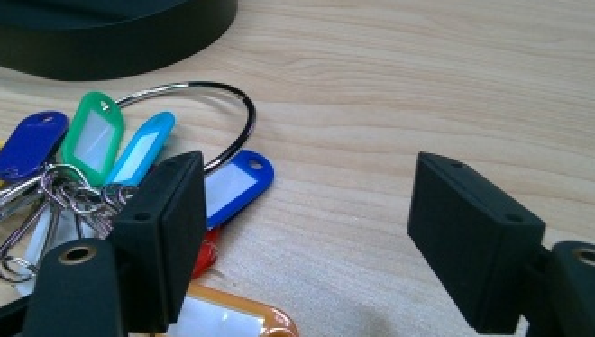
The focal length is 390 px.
- closer to camera (the tray wall at [78, 44] vs the orange tag at [228, 330]): the orange tag
- more remote of pixel [312, 31] and pixel [341, 253]: pixel [312, 31]
- pixel [172, 47] / the tray wall at [78, 44] distance: 0.05 m
- pixel [392, 175] or pixel [543, 20] in front: pixel [392, 175]
- pixel [118, 47] depth estimate: 0.19 m
- distance between pixel [312, 31] and pixel [543, 20]: 0.14 m
- pixel [172, 47] camera range: 0.21 m
